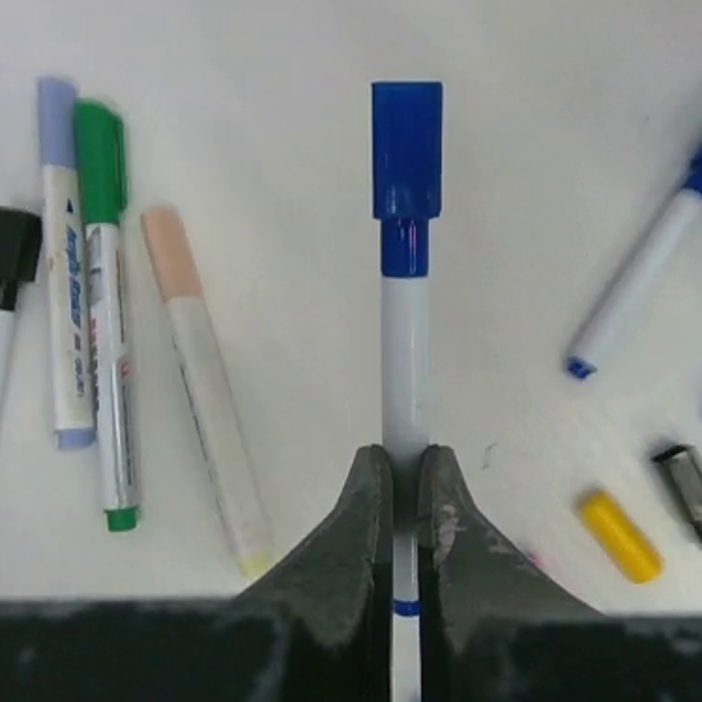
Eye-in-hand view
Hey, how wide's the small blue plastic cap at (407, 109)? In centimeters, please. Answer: 1.2 cm
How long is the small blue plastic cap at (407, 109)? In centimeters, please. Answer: 2.3 cm
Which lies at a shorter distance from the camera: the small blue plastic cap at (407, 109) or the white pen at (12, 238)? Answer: the small blue plastic cap
